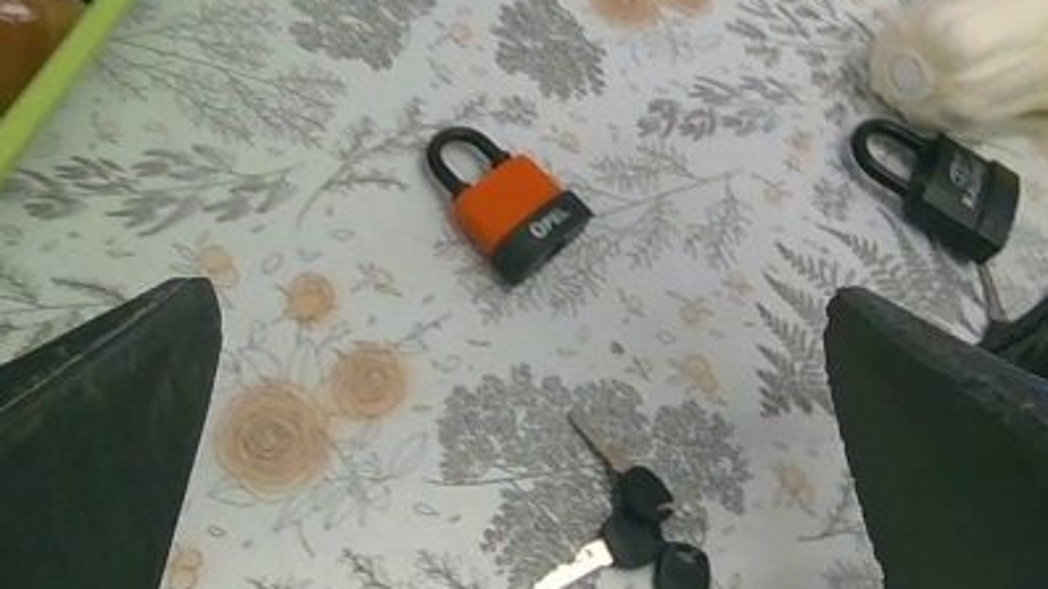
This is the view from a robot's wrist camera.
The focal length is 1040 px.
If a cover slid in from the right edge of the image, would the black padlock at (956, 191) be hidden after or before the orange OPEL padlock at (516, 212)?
before

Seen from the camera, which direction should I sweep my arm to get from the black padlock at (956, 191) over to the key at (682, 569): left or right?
left

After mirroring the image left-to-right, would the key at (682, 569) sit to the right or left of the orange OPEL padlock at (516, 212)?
left

